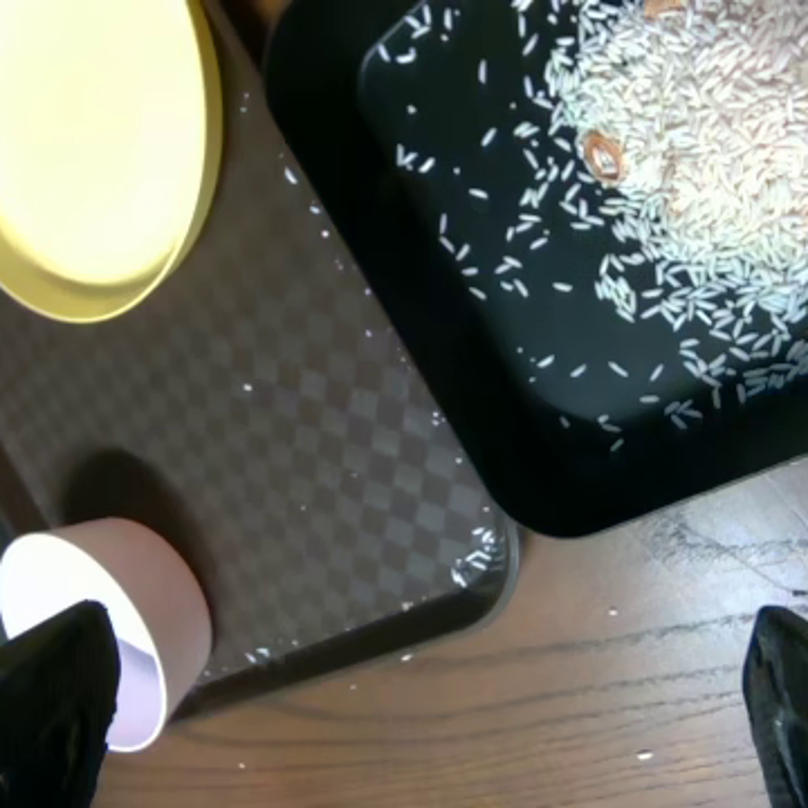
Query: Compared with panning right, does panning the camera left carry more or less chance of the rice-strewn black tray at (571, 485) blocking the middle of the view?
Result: Less
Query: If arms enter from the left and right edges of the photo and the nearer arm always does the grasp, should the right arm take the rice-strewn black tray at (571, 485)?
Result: Yes
